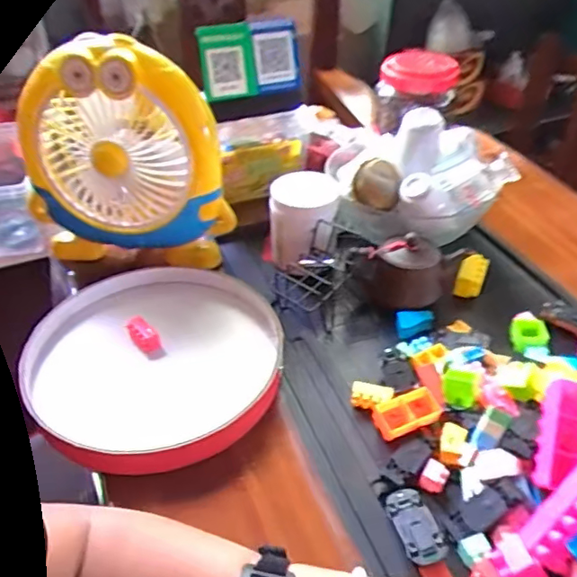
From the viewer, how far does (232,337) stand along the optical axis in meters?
0.64

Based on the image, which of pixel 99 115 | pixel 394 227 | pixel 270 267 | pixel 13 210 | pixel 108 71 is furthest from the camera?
pixel 13 210

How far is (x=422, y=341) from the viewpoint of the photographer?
0.63 m

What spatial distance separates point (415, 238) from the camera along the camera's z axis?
2.127 ft

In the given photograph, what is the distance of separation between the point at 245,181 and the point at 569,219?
47.7cm

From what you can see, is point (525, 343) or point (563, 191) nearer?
point (525, 343)

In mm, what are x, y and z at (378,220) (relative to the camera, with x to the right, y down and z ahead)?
(114, -86, 690)

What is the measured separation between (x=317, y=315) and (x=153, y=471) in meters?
0.28

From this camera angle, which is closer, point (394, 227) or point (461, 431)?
point (461, 431)

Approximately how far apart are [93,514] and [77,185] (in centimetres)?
43.9

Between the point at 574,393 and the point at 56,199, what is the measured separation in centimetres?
60.3

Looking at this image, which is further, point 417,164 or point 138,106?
point 417,164

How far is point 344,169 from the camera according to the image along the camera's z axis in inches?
31.67

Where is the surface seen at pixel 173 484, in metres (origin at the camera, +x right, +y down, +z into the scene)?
(-0.103, 0.175, 0.489)

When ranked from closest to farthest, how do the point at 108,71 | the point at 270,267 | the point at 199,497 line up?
the point at 199,497 < the point at 108,71 < the point at 270,267

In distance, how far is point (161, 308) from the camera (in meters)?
0.64

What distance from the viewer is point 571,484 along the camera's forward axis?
1.377 feet

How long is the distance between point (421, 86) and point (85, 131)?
50.5 centimetres

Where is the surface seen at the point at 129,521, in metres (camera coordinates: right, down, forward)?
(-0.114, 0.168, 0.394)

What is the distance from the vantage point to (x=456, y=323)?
2.119 feet

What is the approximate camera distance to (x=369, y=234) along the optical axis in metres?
0.70

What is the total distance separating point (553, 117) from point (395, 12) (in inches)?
21.05

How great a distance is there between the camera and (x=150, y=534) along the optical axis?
1.269 ft
